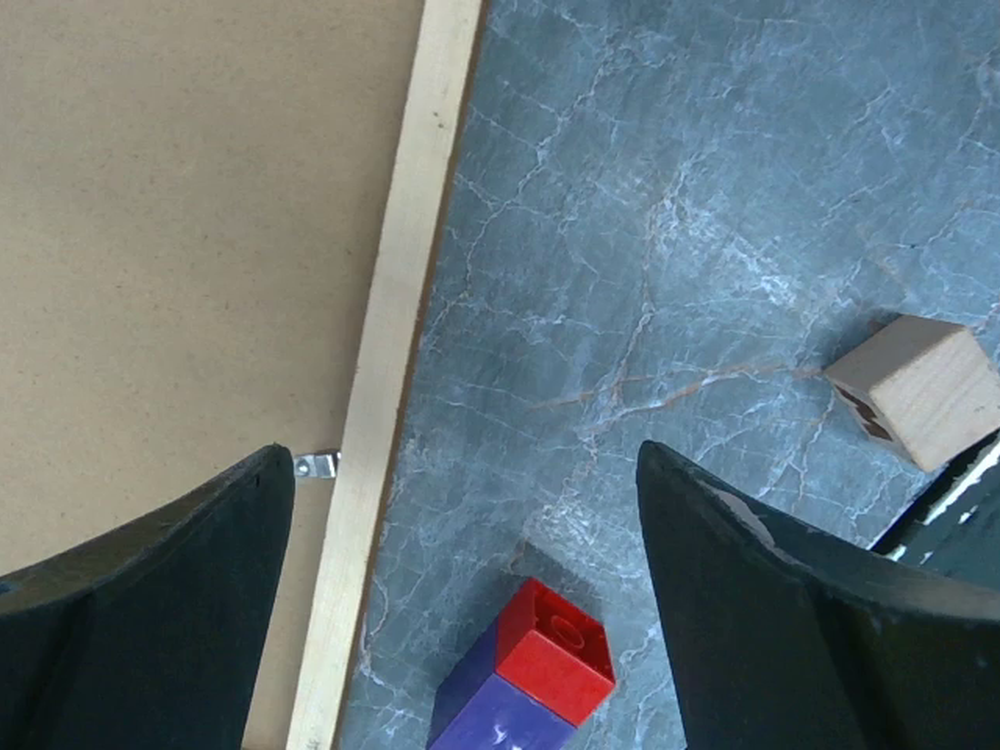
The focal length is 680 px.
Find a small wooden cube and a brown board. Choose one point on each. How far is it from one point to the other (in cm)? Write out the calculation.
Small wooden cube: at (924, 391), depth: about 17.9 cm
Brown board: at (80, 235), depth: about 21.6 cm
Difference across the image: about 25.1 cm
Depth difference = 21.6 - 17.9 = 3.7 cm
Distance = sqrt(difference across the image^2 + depth difference^2) = sqrt(25.1^2 + 3.7^2) = 25.4 cm
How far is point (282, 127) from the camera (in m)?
0.204
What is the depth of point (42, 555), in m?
0.238
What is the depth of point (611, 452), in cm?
21.8
